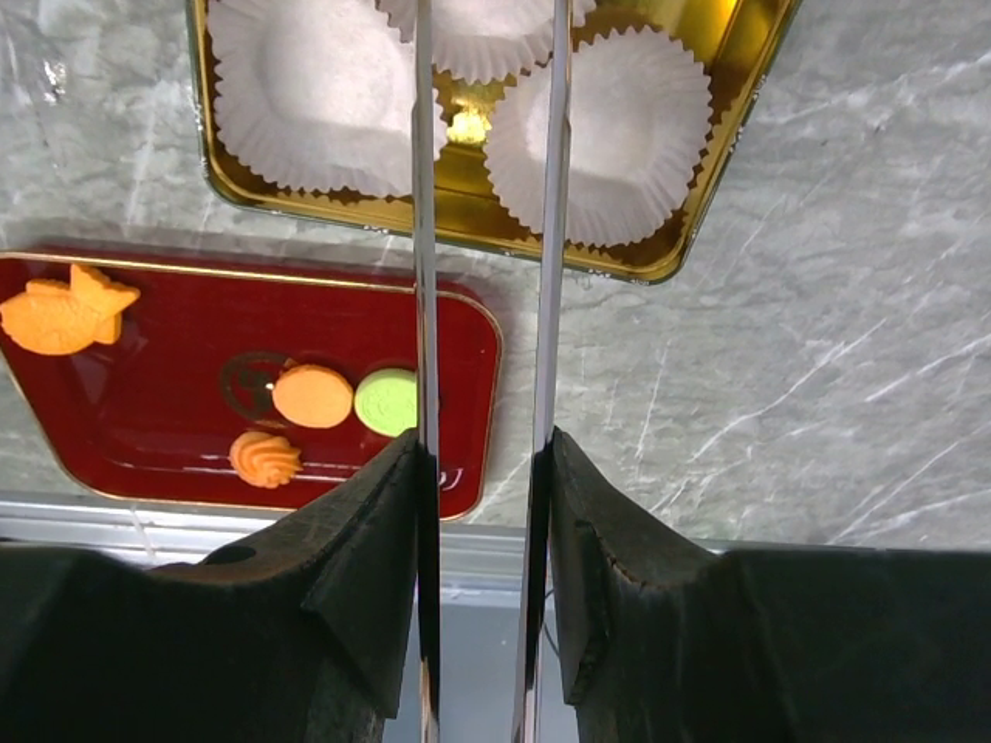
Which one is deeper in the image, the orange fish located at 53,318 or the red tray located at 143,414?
red tray
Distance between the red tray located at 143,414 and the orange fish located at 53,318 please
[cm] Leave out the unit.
7.9
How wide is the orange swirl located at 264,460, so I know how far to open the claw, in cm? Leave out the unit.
4.0
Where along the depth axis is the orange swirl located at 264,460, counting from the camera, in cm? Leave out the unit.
34.7
